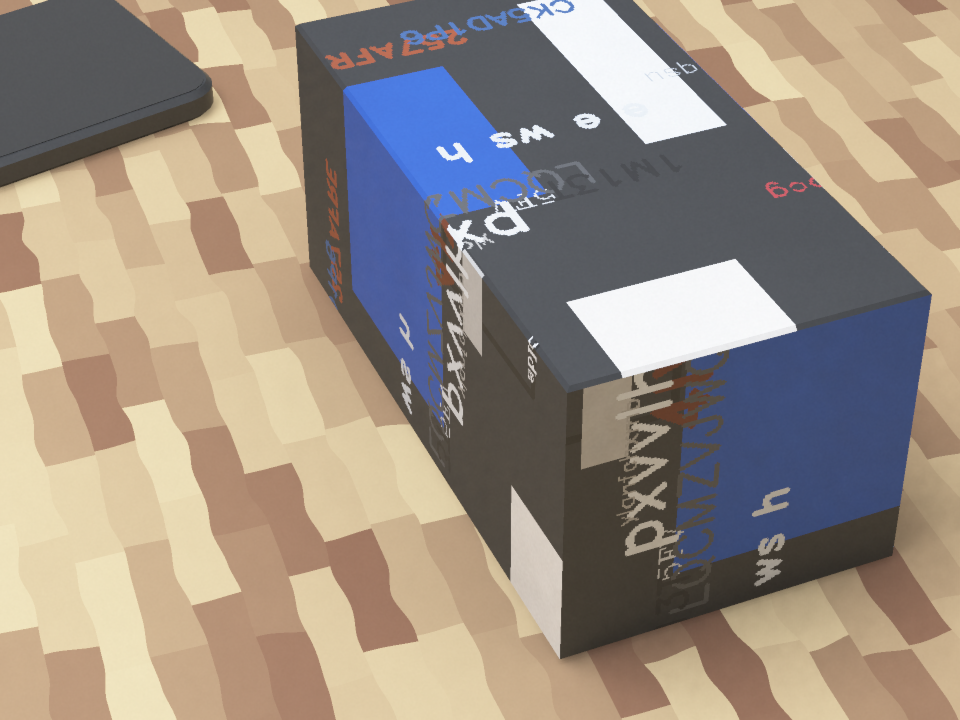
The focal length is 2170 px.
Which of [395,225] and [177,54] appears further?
[177,54]

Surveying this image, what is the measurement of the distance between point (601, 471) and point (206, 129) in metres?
0.21

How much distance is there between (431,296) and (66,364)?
9.9 centimetres

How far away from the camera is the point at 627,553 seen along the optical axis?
1.307ft

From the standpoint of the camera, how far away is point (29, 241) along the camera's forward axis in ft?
1.71

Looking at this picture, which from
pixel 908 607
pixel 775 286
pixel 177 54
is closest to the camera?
pixel 775 286

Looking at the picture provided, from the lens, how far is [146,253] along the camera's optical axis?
1.692 ft

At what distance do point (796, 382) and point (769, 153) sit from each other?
58 mm

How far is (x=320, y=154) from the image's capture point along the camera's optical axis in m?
0.48

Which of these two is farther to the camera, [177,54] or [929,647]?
[177,54]

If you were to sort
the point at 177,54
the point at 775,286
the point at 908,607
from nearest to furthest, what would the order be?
the point at 775,286
the point at 908,607
the point at 177,54

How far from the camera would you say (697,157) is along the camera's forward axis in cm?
42.7

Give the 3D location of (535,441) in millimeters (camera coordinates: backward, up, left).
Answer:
(-390, -15, -10)

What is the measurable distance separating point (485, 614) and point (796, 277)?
0.09m

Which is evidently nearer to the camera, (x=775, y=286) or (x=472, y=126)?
(x=775, y=286)

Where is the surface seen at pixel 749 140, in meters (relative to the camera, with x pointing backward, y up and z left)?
(-0.432, 0.044, -0.054)

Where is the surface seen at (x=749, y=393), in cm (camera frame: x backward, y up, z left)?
(-38.7, -0.6, -4.8)

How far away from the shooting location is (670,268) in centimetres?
39.7

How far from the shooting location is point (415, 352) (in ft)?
1.47

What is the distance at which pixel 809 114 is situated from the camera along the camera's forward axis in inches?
22.27

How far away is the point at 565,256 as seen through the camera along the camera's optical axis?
400mm

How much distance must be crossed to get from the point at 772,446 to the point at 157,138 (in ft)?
0.73

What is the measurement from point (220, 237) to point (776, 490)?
0.570ft
